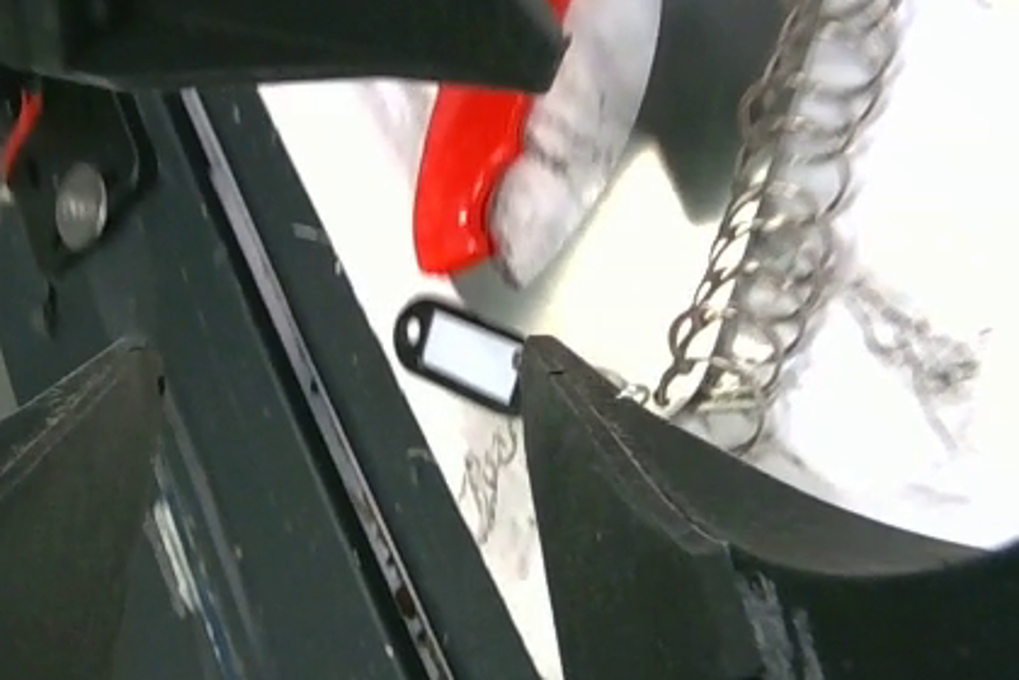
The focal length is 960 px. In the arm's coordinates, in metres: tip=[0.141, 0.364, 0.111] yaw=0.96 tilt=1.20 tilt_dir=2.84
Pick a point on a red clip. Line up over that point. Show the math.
Red clip: at (474, 144)
Going straight down, the gripper lands at: (605, 386)
Gap right in the image ≈ -0.027 m
Gap up in the image ≈ 0.062 m
Image right, in the arm's axes = (cos(yaw), sin(yaw)) = (cos(0.96), sin(0.96)) = (0.574, 0.819)
Image up, in the arm's axes = (-sin(yaw), cos(yaw)) = (-0.819, 0.574)
Move = gap right · image right + gap up · image up = -0.027 · (0.574, 0.819) + 0.062 · (-0.819, 0.574) = (-0.066, 0.013) m
Target = tip + move = (0.141, 0.364) + (-0.066, 0.013) = (0.075, 0.377) m
Length of the move = √((-0.066)² + 0.013²) = 0.067 m
Lined up already (within 0.02 m)? 0.067 ≥ 0.02, so no
